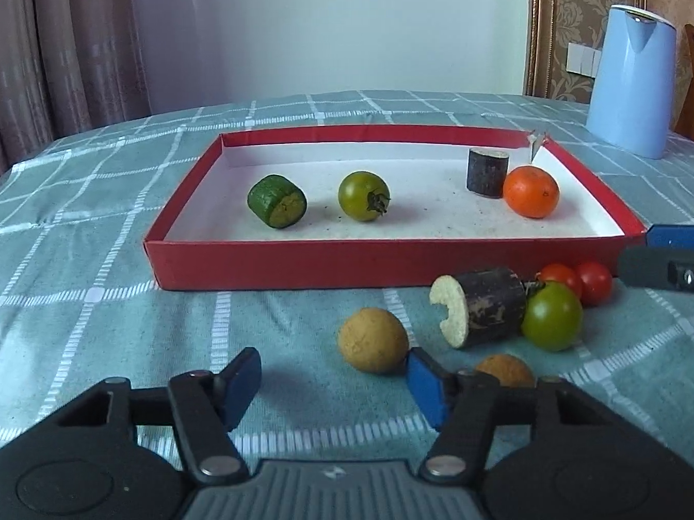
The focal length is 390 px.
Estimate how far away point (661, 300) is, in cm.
18.8
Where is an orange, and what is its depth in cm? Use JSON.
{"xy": [529, 190], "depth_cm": 25.5}
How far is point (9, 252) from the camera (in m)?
0.25
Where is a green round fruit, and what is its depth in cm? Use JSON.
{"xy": [552, 323], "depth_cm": 15.5}
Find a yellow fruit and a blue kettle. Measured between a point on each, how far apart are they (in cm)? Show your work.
Yellow fruit: at (371, 339), depth ≈ 15.1 cm
Blue kettle: at (632, 97), depth ≈ 40.5 cm
Difference across the image ≈ 51.4 cm
Depth difference = 40.5 - 15.1 = 25.4 cm
Total distance = √(difference across the image² + depth difference²) = √(51.4² + 25.4²) = 57.3 cm
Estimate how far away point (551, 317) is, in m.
0.15
